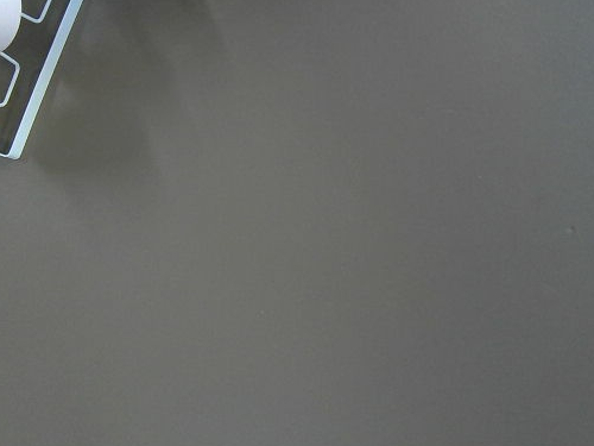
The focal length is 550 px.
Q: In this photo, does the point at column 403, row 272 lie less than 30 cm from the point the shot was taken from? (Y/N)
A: N
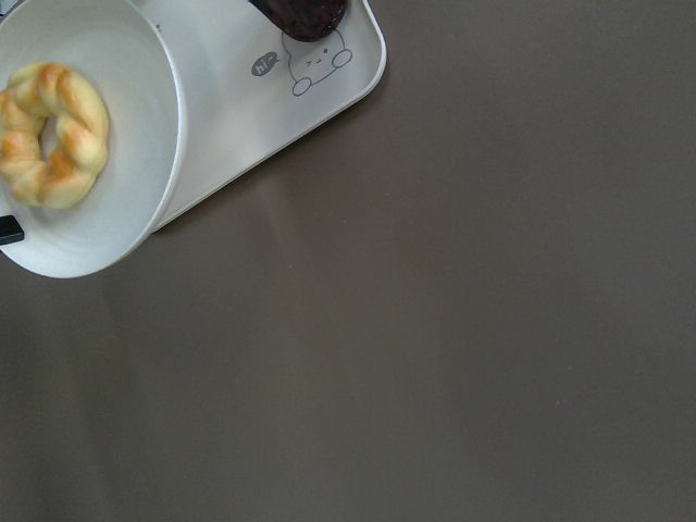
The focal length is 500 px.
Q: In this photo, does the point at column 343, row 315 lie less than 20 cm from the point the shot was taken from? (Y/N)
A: N
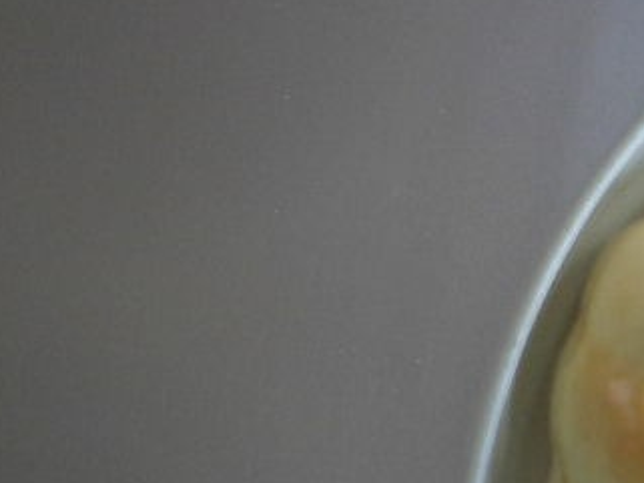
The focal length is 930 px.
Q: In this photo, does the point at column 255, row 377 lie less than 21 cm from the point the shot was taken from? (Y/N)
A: N
